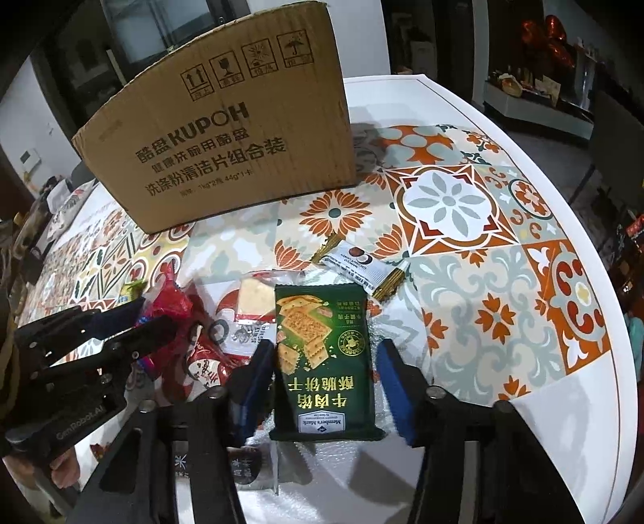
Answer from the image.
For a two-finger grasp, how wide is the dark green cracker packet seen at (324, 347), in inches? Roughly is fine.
2 in
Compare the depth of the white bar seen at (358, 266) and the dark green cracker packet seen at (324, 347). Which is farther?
the white bar
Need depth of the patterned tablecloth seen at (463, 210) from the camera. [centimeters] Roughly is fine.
16 cm
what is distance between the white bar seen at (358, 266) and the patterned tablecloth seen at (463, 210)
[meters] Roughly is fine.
0.10 m
